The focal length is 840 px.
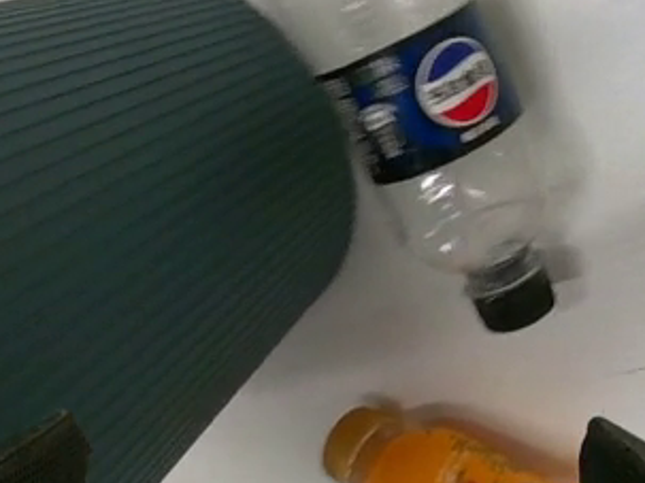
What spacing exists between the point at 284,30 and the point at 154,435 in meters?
0.173

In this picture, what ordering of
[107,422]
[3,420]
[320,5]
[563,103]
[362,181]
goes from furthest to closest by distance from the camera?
1. [362,181]
2. [563,103]
3. [320,5]
4. [107,422]
5. [3,420]

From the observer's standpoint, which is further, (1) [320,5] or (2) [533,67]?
(2) [533,67]

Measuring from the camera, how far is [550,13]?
0.283 meters

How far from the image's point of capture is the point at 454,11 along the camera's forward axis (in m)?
0.263

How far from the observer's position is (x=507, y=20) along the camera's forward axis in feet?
0.959

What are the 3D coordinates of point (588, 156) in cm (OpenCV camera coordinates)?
(9.5, -3.0, 29.6)

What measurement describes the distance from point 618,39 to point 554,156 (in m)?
0.047

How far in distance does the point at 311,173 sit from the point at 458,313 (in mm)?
94

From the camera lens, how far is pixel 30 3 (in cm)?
26.9

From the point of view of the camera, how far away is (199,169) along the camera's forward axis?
0.844 feet

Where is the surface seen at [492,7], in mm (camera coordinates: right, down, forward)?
(59, -80, 293)

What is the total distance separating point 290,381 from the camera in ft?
1.428

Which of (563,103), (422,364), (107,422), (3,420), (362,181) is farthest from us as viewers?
(422,364)

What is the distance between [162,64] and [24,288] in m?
0.100

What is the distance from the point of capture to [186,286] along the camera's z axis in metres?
0.244

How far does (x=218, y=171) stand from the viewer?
0.265 metres

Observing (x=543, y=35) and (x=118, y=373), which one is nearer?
(x=118, y=373)

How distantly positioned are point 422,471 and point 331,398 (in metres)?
0.082

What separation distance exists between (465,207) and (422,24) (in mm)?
60

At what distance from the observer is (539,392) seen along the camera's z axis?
351 millimetres

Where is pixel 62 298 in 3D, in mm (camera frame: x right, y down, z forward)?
(-62, 14, 204)

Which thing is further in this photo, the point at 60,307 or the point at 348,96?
the point at 348,96
